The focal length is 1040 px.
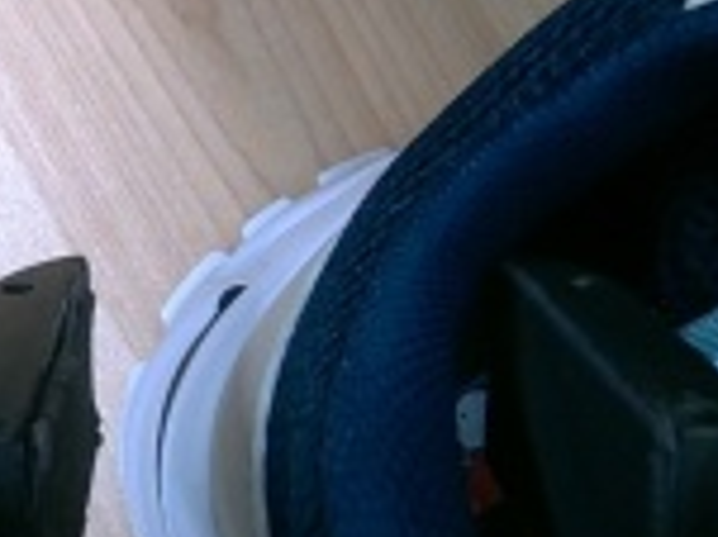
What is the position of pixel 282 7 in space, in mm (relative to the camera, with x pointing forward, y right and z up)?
(169, -13, 43)

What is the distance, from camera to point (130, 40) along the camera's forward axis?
0.17 metres

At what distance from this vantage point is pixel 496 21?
170 mm

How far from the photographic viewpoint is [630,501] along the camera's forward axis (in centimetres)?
7.7

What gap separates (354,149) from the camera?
16.9 cm

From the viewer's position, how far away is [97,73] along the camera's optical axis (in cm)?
16.8

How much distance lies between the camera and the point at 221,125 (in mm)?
169

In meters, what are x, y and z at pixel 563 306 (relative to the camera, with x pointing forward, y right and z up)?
(0.090, 0.017, -0.003)

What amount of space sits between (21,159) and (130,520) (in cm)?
6.3

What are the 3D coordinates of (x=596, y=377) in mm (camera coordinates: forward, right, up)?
(82, 17, -8)

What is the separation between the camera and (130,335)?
0.17m

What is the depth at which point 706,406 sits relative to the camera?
0.07 m

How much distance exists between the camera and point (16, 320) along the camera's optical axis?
88 mm
